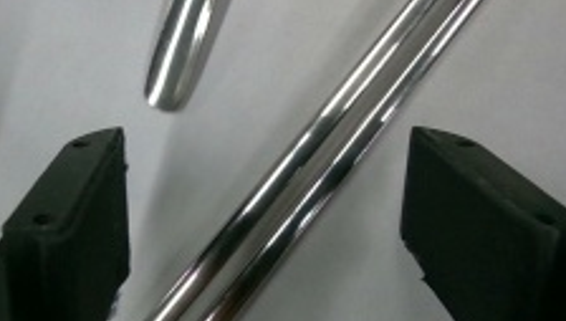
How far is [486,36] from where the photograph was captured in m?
0.121

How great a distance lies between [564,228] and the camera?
0.227 ft

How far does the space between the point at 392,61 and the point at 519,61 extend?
26 mm

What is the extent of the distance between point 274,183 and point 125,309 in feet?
0.146

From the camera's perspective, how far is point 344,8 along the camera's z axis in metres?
0.121

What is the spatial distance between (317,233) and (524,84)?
0.054 m

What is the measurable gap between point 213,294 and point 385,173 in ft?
0.152

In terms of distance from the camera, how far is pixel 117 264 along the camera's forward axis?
8.9cm

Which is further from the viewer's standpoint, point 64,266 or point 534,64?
point 534,64

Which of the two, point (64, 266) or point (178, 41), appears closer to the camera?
point (64, 266)

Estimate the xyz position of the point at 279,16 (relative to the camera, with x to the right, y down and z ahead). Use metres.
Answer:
(-0.001, -0.032, 0.121)

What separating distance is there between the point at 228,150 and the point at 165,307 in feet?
0.125

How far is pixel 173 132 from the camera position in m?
0.122

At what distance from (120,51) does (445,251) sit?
0.080m

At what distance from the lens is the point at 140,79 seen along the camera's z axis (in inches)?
4.76

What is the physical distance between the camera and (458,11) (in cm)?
12.1

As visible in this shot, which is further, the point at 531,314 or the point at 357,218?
the point at 357,218

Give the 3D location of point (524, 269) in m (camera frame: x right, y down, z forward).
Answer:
(0.029, 0.013, 0.072)

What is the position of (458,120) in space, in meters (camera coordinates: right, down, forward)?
(0.037, -0.009, 0.122)

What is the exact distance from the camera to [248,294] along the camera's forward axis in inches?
4.85

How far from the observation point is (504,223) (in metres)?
0.075
